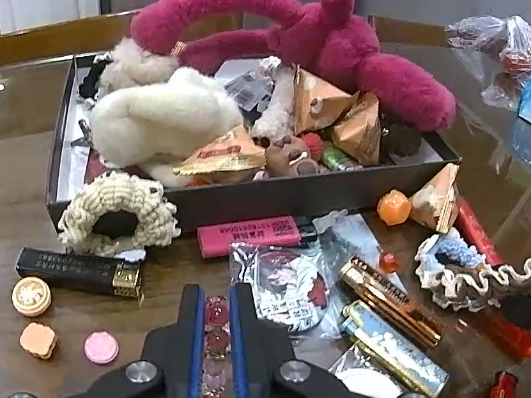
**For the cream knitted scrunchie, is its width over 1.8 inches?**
yep

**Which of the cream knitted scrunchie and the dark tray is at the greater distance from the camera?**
The dark tray is further.

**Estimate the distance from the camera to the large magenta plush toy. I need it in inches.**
Somewhere near 12 inches.

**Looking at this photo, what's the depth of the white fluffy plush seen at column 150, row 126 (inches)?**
Somewhere near 10 inches.

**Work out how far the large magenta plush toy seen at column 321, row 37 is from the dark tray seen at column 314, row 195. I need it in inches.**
Estimated: 5 inches.

